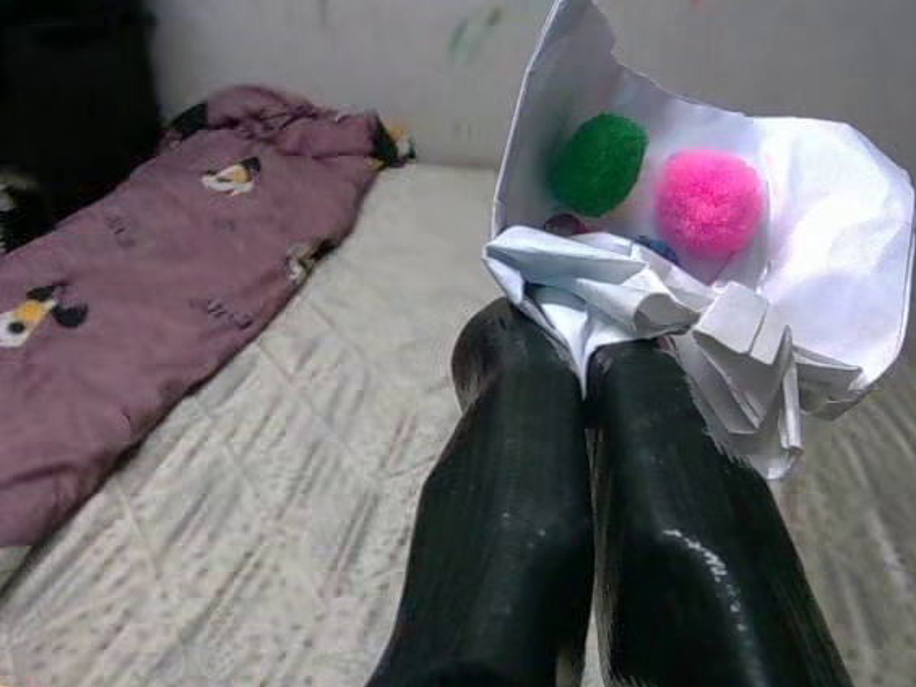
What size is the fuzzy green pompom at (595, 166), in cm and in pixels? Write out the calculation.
Physical size ~ 2.2 cm
Edges: (573, 211), (621, 115)
Size in pixels = sqrt((621 - 573)**2 + (211 - 115)**2) = 107 px
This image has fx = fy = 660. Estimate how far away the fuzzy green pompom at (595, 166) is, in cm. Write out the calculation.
Distance from the camera = focal length * physical size / size in pixels = 660 * 2.2 / 107 = 13.6 cm
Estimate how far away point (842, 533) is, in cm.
61.2
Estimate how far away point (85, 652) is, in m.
0.48
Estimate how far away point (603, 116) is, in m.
0.13
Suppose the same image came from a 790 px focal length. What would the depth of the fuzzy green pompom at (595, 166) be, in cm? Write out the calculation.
Distance from the camera = focal length * physical size / size in pixels = 790 * 2.2 / 107 = 16.2 cm
